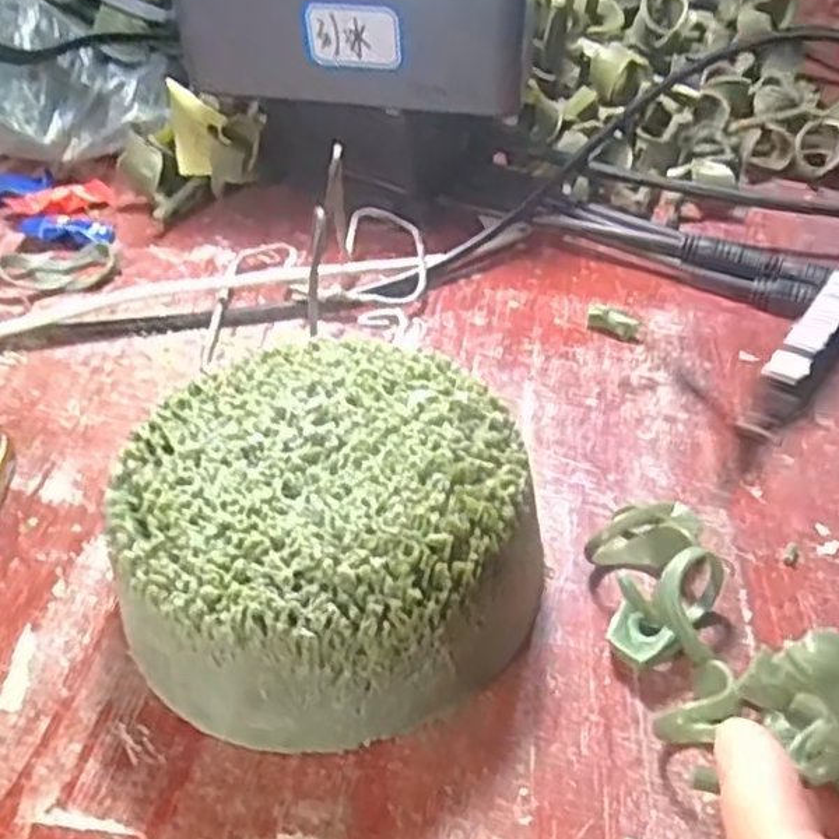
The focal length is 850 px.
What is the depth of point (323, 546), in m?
0.19
